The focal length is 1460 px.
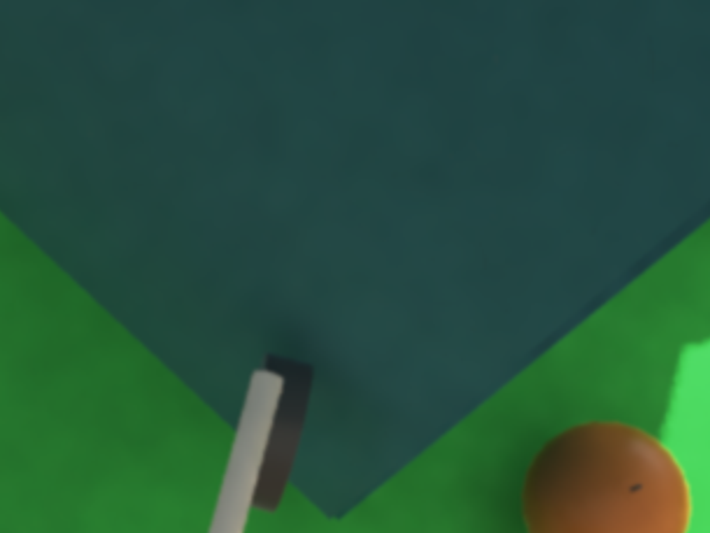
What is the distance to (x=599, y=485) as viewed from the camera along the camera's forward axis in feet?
2.407

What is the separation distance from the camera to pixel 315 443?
688mm

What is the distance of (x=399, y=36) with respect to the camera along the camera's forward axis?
365 mm

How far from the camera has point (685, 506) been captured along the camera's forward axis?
0.749 metres

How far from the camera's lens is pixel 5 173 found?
72.6 centimetres

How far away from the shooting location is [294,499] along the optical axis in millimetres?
777

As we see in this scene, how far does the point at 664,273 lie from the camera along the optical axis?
33.71 inches
